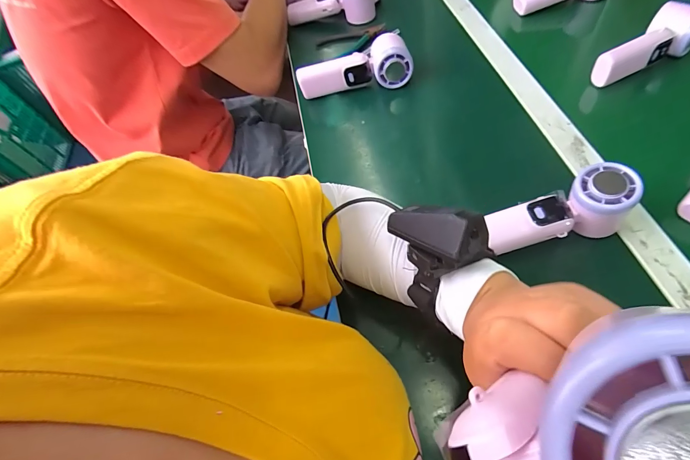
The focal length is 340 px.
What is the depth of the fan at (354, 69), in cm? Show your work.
Opposite edges: (303, 97), (409, 53)
True span ≈ 17.2 cm
Span in the image = sqrt((409 - 303)^2 + (97 - 53)^2) = 115 px
Distance from the camera = focal length * true span / span in the image = 340 * 17.2 / 115 = 50.9 cm
